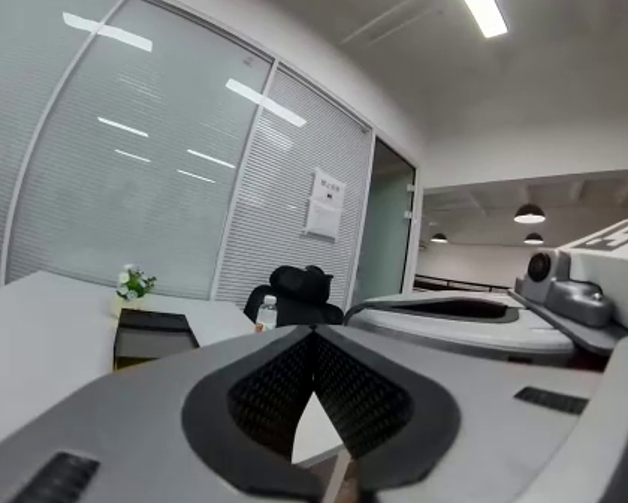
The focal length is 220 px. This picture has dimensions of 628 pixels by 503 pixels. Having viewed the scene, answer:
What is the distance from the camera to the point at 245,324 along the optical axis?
976 mm

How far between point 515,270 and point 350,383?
5.74 metres

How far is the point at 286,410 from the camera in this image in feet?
0.31

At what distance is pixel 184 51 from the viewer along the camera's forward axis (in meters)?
0.90

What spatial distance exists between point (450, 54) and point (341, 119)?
5.908 ft

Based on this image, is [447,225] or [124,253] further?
[447,225]

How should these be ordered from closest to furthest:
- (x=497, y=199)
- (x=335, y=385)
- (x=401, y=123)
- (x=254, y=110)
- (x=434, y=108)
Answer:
(x=335, y=385), (x=254, y=110), (x=401, y=123), (x=434, y=108), (x=497, y=199)

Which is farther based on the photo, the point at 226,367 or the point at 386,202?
the point at 386,202

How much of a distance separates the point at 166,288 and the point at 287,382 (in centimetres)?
124.8

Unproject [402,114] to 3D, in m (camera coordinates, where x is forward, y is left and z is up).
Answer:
(2.235, -1.065, 1.576)

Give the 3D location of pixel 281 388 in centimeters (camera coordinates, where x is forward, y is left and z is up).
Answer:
(9.2, 1.3, -5.9)

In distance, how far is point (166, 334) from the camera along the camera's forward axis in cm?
55.7

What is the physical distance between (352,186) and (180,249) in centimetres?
137.5

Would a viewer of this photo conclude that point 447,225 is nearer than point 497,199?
No

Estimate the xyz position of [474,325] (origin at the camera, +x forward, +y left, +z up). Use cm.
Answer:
(9.5, -7.6, -3.8)

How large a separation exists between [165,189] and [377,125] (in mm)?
1943

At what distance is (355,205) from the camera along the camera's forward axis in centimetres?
187.1

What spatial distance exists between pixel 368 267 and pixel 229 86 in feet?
7.76

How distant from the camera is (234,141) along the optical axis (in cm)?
119.2

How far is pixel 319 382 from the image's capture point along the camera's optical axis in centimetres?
11.0

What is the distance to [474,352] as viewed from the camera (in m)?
0.08

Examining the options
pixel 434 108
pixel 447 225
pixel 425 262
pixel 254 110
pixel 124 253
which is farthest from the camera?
pixel 425 262

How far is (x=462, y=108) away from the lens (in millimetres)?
2279
